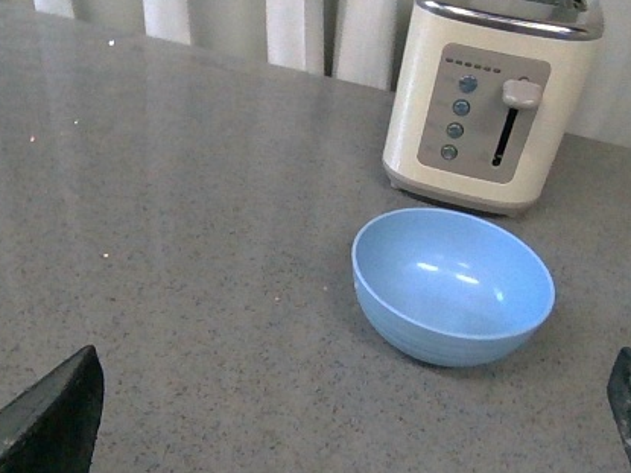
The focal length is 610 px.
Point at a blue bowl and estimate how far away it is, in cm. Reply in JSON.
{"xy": [450, 286], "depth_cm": 46.5}
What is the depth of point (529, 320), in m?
0.402
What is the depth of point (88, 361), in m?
0.094
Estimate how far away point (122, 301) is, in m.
0.440
